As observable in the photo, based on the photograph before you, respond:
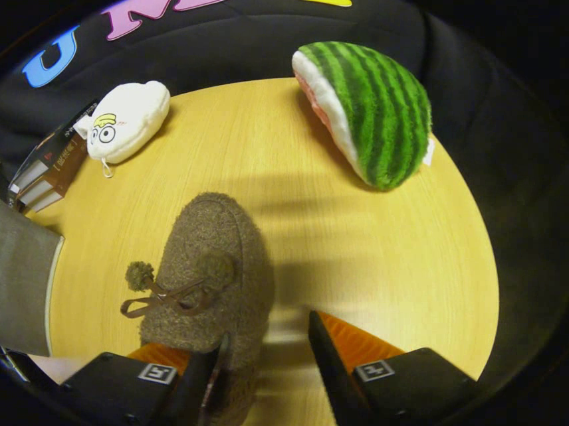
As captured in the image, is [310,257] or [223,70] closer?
[310,257]

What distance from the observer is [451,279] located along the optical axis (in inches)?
6.42

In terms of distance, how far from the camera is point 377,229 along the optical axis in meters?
0.200

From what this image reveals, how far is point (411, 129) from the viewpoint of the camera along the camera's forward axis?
17.8cm

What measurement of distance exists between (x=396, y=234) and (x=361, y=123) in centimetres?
12.7

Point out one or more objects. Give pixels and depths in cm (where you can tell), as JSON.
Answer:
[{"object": "brown fuzzy shoe", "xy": [215, 268], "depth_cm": 12.8}, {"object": "plush watermelon slice", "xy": [368, 110], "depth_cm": 17.3}, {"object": "white plush pouch", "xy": [129, 122], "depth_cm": 24.4}, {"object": "grey storage box", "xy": [14, 284]}, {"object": "worktop", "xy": [368, 263], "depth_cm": 18.2}]

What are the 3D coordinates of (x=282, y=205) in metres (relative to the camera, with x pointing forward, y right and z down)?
(0.222, -0.002, -0.009)

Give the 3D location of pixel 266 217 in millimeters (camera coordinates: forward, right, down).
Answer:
(215, -17, 6)

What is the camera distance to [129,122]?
243 millimetres

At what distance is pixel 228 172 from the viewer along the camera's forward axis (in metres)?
0.254

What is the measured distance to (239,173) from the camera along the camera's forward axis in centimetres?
25.1

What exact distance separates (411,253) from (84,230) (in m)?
0.431

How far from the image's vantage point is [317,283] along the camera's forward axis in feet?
0.577

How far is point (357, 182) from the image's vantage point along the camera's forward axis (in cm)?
23.3

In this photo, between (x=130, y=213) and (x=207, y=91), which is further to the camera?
(x=207, y=91)

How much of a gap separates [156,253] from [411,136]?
300 mm

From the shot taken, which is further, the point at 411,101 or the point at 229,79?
the point at 229,79

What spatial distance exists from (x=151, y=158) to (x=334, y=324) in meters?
0.350
